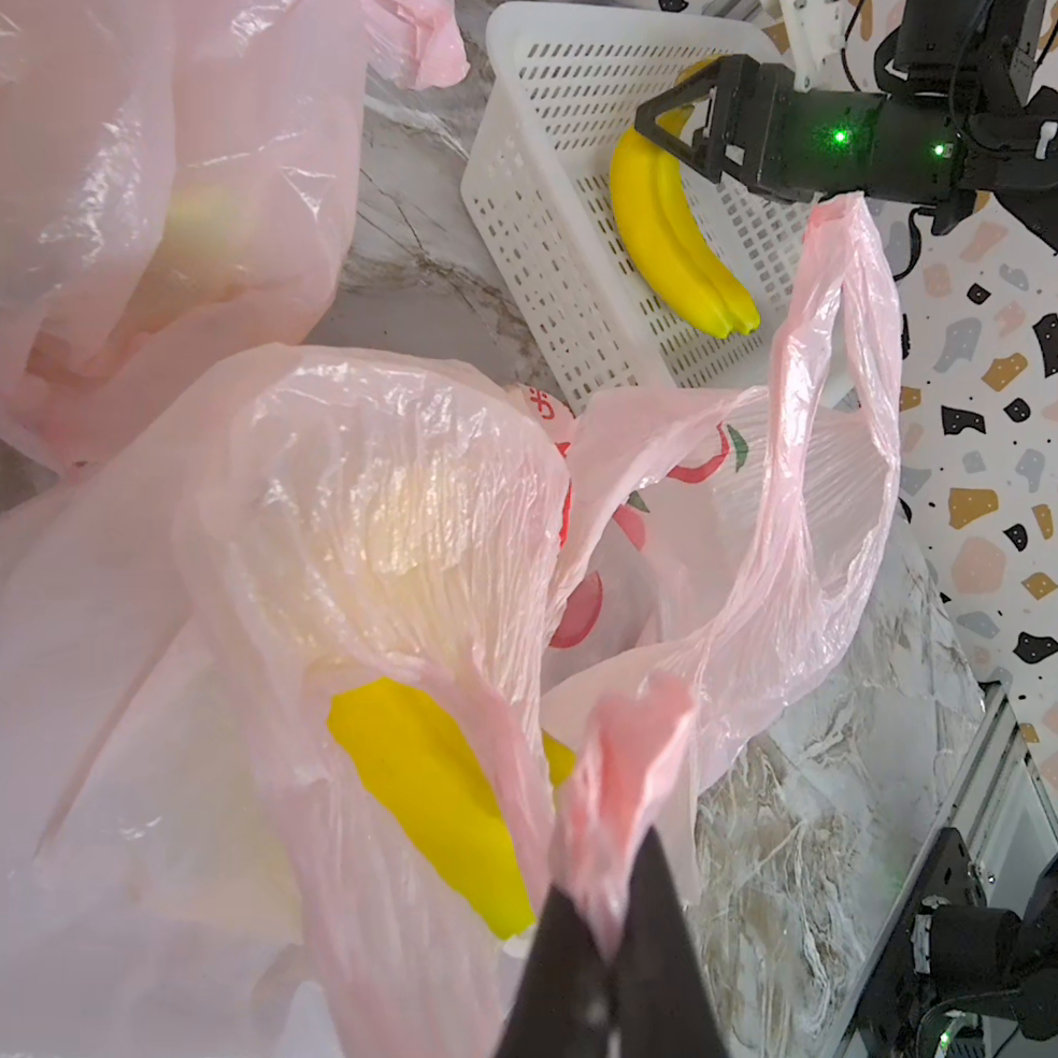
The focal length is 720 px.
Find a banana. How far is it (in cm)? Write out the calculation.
Location: (676, 259)
Edges: (617, 144), (724, 338)
Span in the image = √((724 - 617)² + (338 - 144)²) = 222 px
True span ≈ 14.9 cm
Depth = focal length × true span / span in the image = 720 × 14.9 / 222 = 48.3 cm
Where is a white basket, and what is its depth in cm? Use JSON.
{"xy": [583, 62], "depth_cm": 44.6}
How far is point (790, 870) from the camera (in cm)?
47.0
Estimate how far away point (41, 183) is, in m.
0.172
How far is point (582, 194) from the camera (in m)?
0.527
